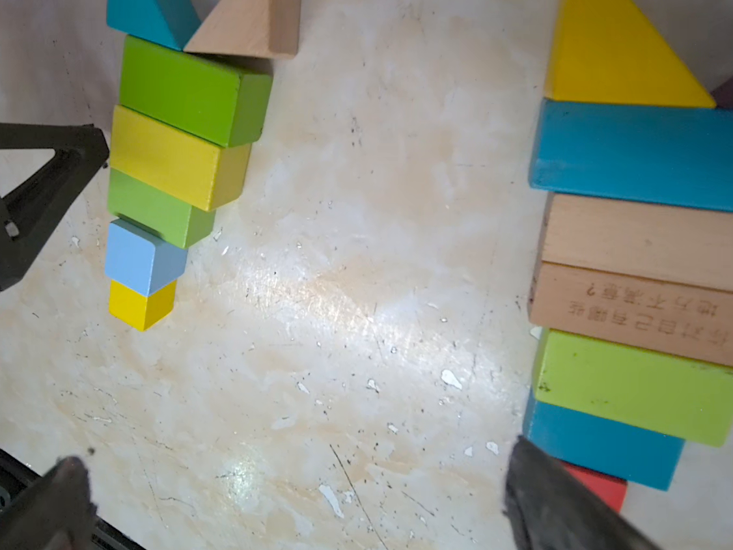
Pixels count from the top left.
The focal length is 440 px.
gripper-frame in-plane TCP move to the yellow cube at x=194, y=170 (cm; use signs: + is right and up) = -4.9, +2.3
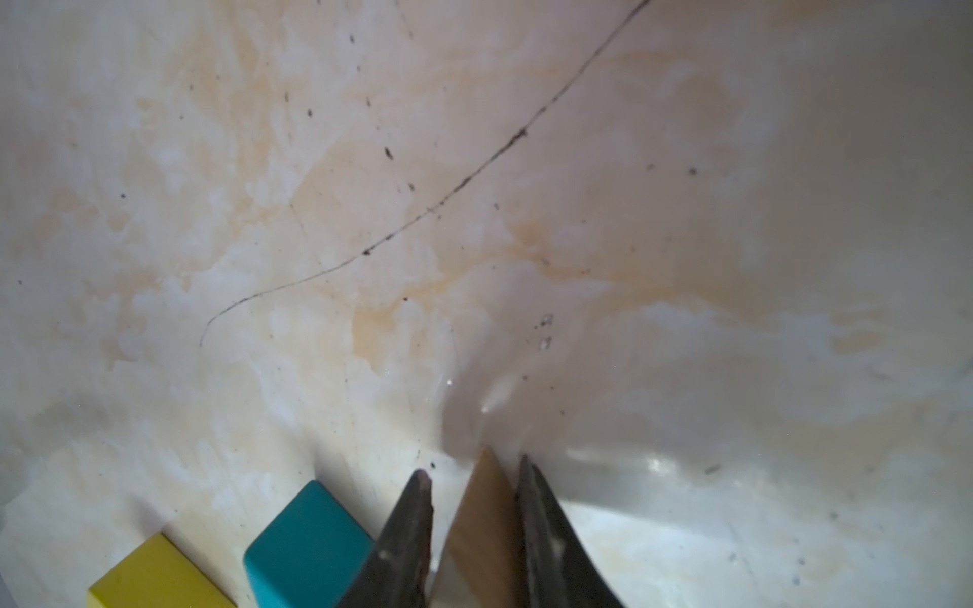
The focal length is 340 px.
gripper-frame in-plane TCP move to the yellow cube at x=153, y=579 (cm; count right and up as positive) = -16.2, -10.7
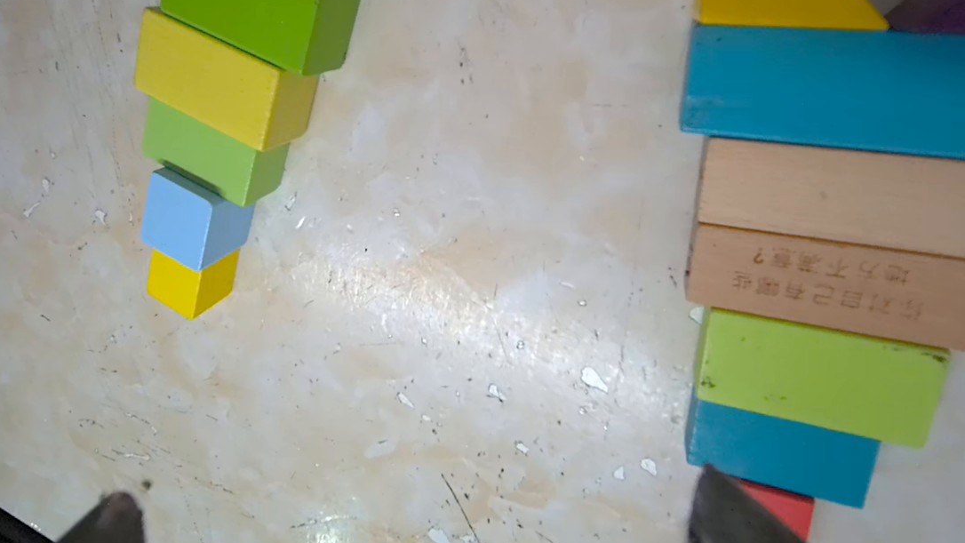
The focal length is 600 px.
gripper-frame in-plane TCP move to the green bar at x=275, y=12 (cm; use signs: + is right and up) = -5.0, +4.7
